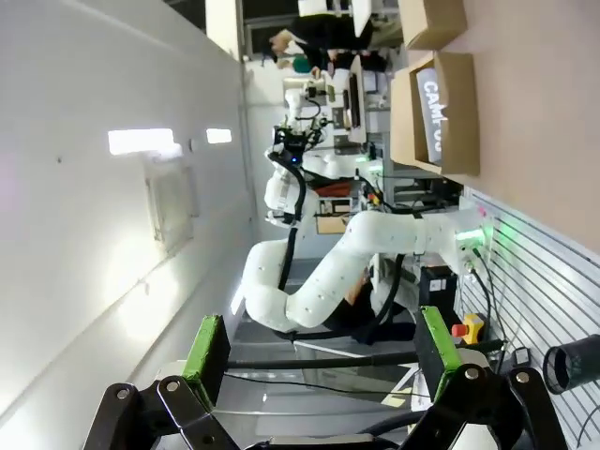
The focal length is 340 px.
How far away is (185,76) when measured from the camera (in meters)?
3.233

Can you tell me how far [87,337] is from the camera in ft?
5.589

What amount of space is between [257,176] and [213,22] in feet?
9.096

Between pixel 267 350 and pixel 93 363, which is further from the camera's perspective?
pixel 267 350

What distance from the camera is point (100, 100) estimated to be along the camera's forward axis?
1.923 metres

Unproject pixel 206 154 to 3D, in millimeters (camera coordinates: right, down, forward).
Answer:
(-1090, -912, 3849)

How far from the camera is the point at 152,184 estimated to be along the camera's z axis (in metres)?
2.617

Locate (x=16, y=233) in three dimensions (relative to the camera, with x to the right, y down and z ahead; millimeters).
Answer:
(-1356, 9, 1239)

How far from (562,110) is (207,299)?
3.675m

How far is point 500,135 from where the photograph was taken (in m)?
0.503

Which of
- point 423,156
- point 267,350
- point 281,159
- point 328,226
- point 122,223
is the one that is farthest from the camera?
point 267,350

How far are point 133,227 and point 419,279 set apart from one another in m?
2.146

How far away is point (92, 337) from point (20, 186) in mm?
991

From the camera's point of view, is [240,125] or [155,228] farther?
[240,125]

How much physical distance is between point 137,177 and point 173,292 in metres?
1.067

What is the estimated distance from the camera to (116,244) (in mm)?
2121

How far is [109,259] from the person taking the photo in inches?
79.41

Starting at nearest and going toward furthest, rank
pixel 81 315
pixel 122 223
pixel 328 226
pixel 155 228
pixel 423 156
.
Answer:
pixel 423 156 < pixel 81 315 < pixel 122 223 < pixel 155 228 < pixel 328 226

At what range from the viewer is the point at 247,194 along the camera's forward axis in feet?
17.708

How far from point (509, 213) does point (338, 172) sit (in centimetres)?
177.0

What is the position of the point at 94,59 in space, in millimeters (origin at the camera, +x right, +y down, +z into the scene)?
(-1366, -1147, 1783)

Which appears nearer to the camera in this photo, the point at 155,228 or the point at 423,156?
the point at 423,156

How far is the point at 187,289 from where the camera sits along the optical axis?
10.367ft
